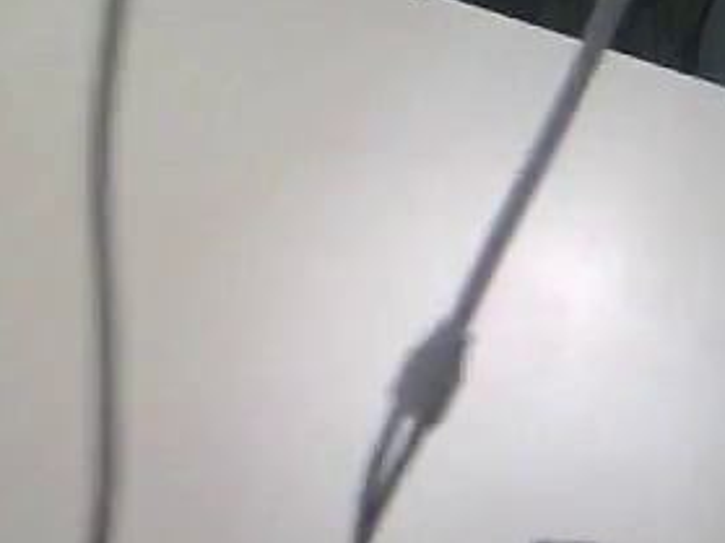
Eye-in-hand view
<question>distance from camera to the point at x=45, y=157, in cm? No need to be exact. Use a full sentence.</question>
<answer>Seen from the camera, the point at x=45, y=157 lies at a depth of 62 cm.</answer>
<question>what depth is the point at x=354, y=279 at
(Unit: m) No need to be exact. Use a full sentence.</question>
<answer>The range from the camera to the point at x=354, y=279 is 0.60 m.</answer>
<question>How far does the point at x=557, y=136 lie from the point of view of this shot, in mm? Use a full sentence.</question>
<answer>Measured from the camera, the point at x=557, y=136 is 734 mm away.</answer>
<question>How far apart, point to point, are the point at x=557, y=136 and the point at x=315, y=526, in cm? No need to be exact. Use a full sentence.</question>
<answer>As the crow flies, the point at x=557, y=136 to the point at x=315, y=526 is 34 cm.</answer>
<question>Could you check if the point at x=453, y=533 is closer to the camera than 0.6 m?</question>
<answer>yep</answer>
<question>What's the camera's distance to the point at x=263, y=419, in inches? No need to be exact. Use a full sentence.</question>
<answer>The range from the camera to the point at x=263, y=419 is 20 in.</answer>
